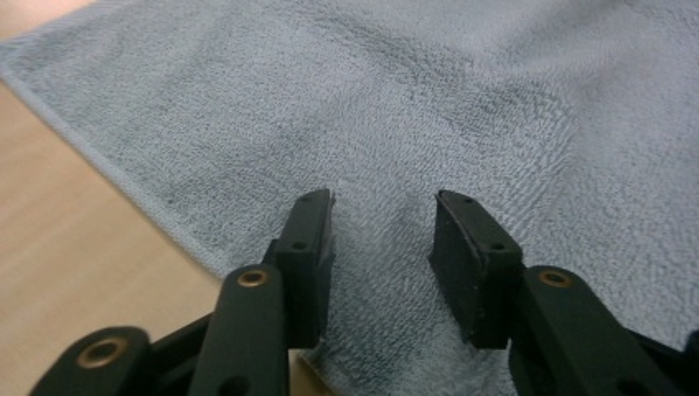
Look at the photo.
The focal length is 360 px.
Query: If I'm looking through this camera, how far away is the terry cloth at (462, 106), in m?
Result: 0.139 m
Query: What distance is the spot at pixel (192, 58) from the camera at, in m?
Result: 0.150 m
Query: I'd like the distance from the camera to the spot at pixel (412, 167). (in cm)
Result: 11.6 cm
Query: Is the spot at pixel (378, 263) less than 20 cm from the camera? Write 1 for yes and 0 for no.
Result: 1
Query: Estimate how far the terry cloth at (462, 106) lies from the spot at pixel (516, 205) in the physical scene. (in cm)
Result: 5.1 cm
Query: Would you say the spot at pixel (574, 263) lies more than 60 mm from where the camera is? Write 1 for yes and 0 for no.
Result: 1
